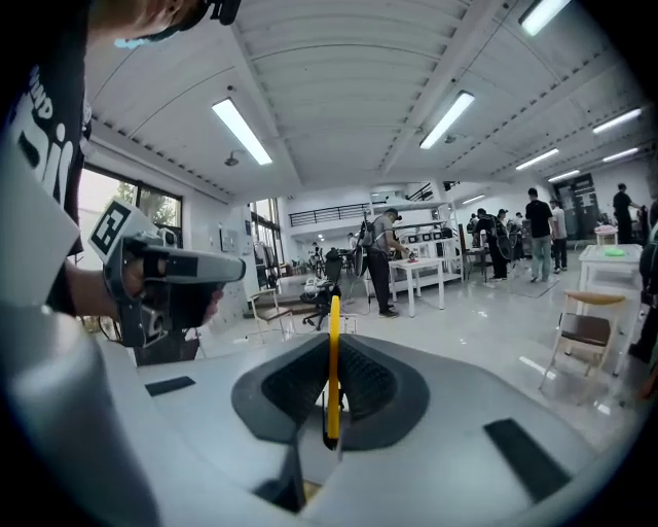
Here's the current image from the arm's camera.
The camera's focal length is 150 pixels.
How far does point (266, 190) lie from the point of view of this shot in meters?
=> 3.48 m
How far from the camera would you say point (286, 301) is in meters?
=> 3.27 m
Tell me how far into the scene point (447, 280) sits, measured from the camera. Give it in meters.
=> 2.92 m
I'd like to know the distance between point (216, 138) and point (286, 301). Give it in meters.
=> 3.23 m
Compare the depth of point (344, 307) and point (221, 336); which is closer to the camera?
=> Point (221, 336)
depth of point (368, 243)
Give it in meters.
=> 2.15 m
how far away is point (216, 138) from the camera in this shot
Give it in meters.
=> 1.59 m
